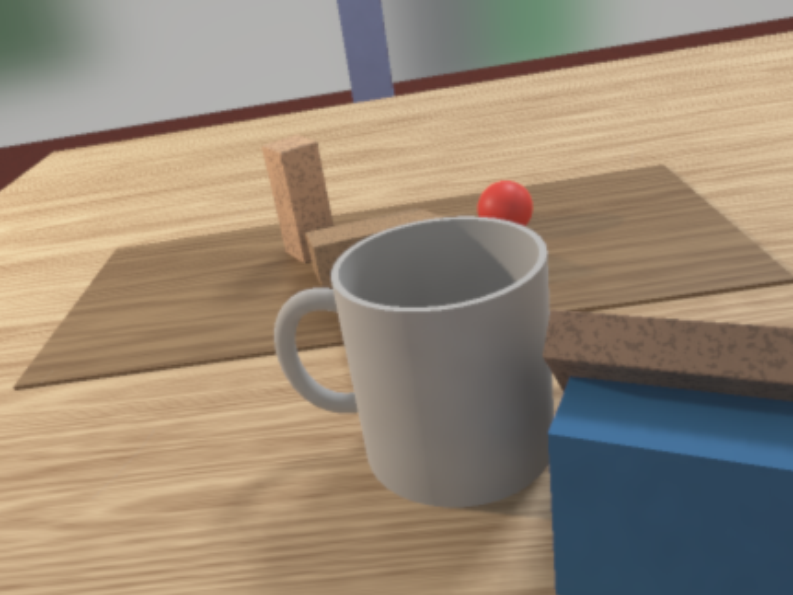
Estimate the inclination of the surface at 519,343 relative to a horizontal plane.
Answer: 90°.
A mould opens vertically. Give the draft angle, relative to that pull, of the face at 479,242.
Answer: 0°.
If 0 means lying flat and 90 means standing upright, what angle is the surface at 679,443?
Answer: 1°.
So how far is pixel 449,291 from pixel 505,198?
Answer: 7.2 inches.
